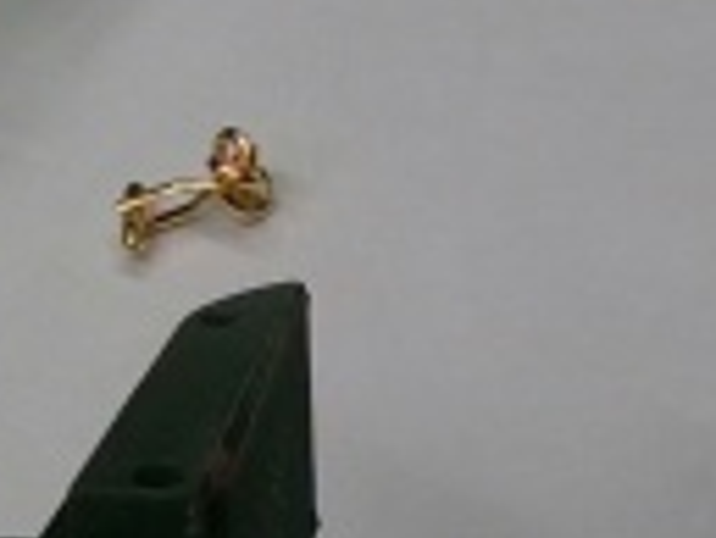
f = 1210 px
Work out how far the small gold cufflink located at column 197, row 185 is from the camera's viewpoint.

20.0cm

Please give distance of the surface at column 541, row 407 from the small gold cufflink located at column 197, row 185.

7.0cm

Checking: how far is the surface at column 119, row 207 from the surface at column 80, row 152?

2.7cm

